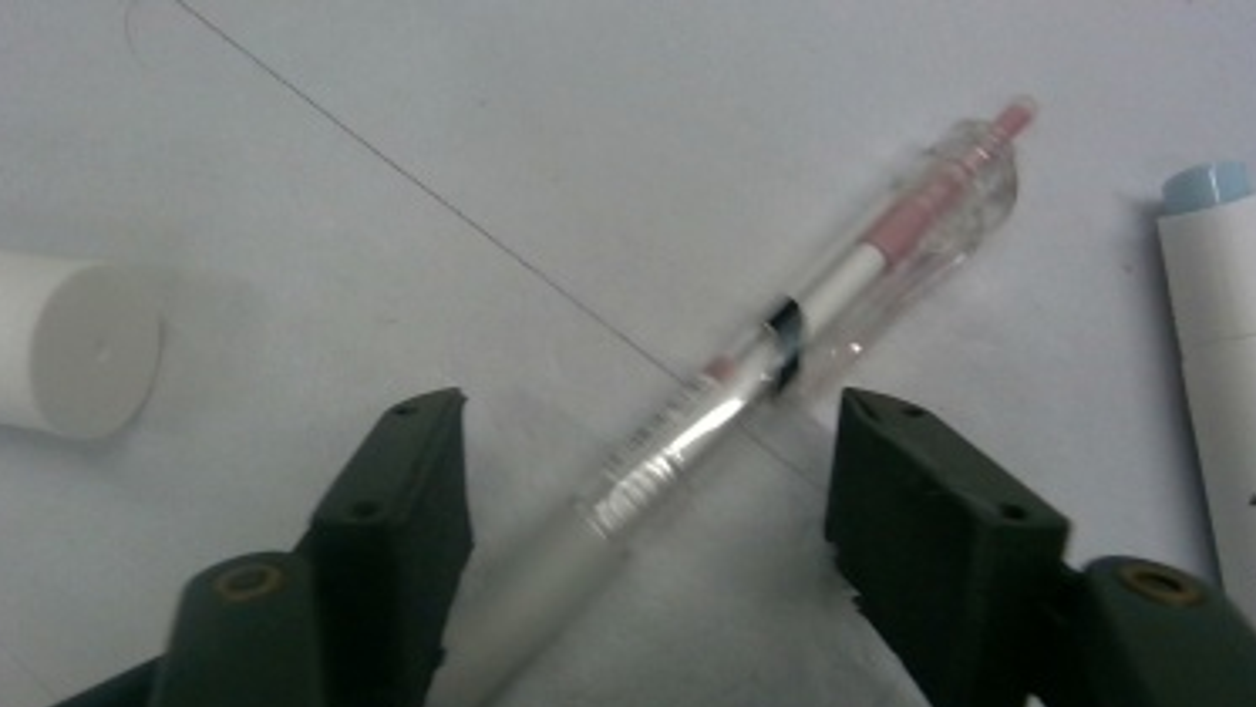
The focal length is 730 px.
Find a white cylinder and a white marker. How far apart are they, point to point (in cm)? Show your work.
White cylinder: at (25, 345), depth ≈ 8.9 cm
White marker: at (1237, 355), depth ≈ 10.4 cm
Offset in the image plane ≈ 16.2 cm
Depth offset = 10.4 - 8.9 = 1.5 cm
Straight-line distance = √(offset in the image plane² + depth offset²) = √(16.2² + 1.5²) = 16.3 cm
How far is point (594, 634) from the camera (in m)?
0.104
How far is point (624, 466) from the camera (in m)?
0.109
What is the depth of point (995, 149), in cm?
12.1
